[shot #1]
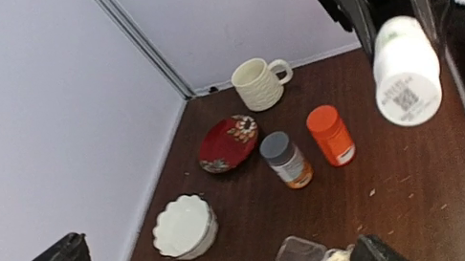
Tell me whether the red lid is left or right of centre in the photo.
Right.

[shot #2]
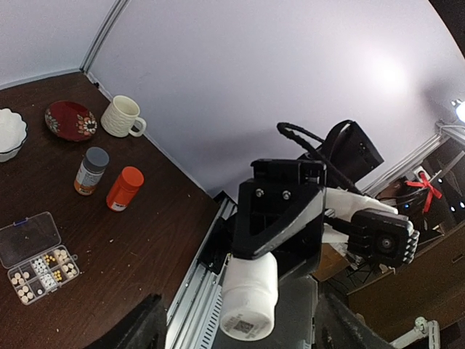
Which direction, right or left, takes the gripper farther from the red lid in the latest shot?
Right.

